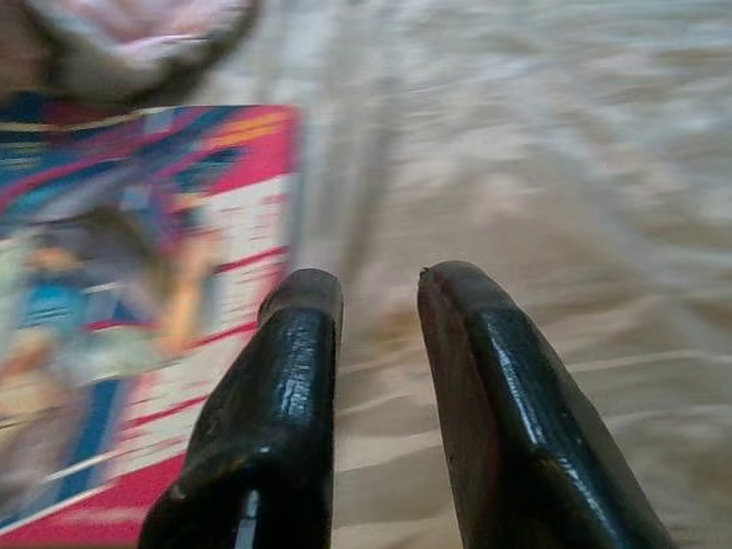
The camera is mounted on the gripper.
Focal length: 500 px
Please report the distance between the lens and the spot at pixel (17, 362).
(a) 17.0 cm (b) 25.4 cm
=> a
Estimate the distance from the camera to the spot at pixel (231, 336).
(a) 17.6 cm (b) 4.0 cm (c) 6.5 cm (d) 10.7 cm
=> a
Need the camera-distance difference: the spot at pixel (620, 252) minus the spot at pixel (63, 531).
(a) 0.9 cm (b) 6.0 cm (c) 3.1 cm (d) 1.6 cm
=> b
